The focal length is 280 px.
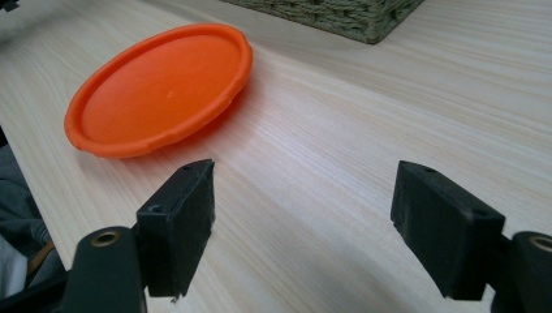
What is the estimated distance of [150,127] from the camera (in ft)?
0.676

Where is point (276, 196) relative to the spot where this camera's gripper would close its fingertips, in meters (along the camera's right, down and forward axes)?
(-0.008, 0.016, 0.047)

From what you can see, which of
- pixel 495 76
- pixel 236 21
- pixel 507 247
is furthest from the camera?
pixel 236 21

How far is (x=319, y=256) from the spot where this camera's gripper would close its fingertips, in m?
0.049

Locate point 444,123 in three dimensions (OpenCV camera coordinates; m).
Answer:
(0.098, -0.019, 0.163)

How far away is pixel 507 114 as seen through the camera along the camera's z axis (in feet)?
0.515

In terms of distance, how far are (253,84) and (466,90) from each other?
0.475 feet

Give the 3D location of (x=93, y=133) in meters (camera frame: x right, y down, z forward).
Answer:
(-0.134, -0.017, 0.207)

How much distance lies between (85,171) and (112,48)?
176mm

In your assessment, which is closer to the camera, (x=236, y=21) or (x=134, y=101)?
(x=134, y=101)

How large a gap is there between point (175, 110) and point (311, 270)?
15.3 centimetres

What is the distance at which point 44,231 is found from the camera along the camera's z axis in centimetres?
30.8

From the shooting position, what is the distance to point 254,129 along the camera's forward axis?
194mm

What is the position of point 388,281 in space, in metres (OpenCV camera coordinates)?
(0.049, 0.054, 0.123)

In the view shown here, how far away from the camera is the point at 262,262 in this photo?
5.50 inches

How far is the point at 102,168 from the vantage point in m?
0.205

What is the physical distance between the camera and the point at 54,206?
0.637ft

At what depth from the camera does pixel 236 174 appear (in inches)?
6.90

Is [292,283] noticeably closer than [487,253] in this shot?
No

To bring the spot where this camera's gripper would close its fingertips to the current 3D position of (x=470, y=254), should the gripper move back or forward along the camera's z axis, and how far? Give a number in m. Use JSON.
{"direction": "back", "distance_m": 0.046}

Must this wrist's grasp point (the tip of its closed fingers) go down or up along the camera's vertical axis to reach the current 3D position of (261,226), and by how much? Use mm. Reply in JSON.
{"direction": "down", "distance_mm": 31}

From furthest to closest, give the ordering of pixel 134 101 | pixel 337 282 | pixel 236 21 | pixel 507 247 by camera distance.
pixel 236 21, pixel 134 101, pixel 337 282, pixel 507 247

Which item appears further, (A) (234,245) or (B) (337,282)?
(A) (234,245)

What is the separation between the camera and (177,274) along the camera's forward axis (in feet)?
0.224

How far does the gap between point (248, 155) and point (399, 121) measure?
3.74 inches

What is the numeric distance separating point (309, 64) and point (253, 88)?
4.8 cm

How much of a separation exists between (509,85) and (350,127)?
0.317ft
